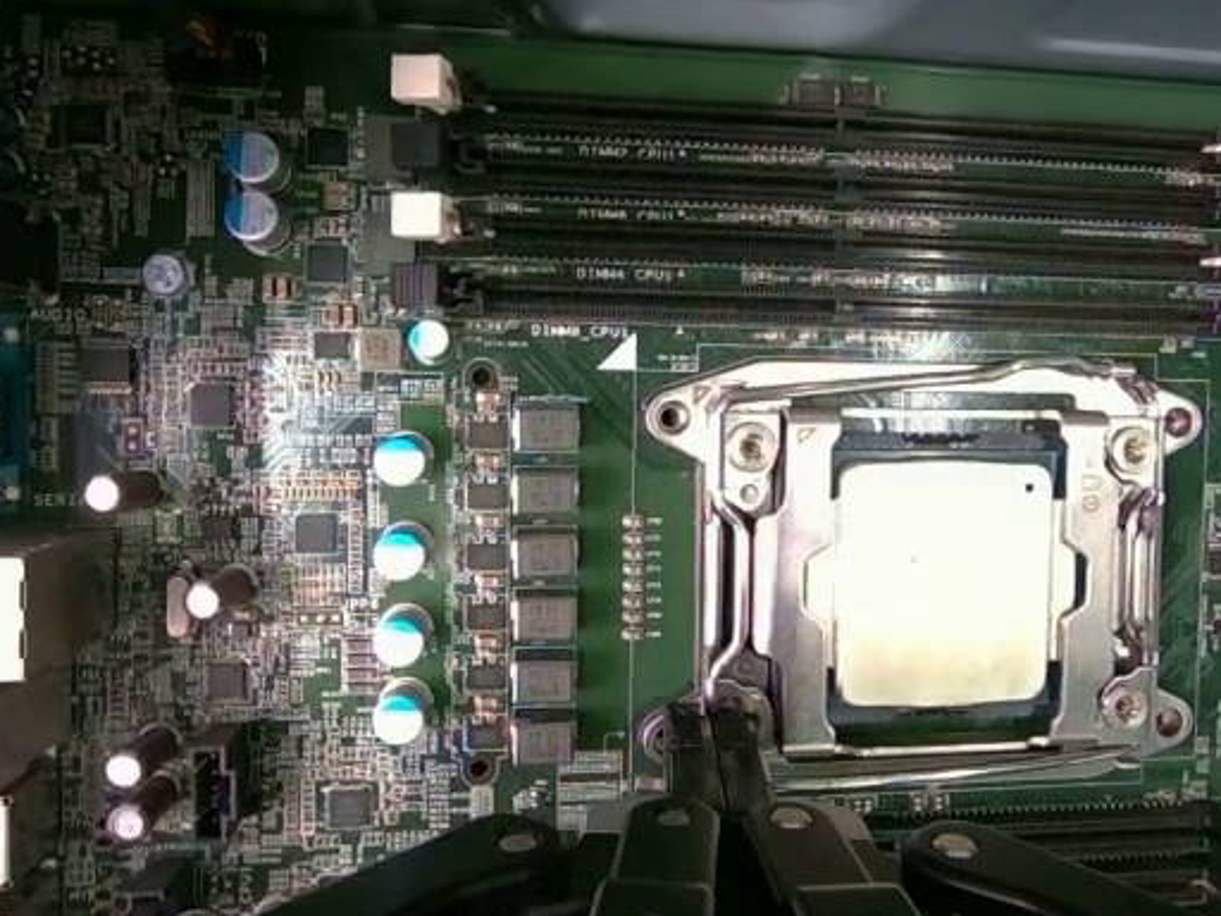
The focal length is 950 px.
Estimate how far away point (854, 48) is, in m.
0.166
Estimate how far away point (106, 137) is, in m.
0.152
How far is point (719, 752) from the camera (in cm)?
14.3
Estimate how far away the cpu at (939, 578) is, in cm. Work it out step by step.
Real size ≈ 4.4 cm
Edge pixels: (939, 459), (939, 707)
Size in pixels = 707 − 459 = 248 px
Distance = focal length × real size ÷ size in pixels = 950 × 4.4 ÷ 248 = 16.9 cm
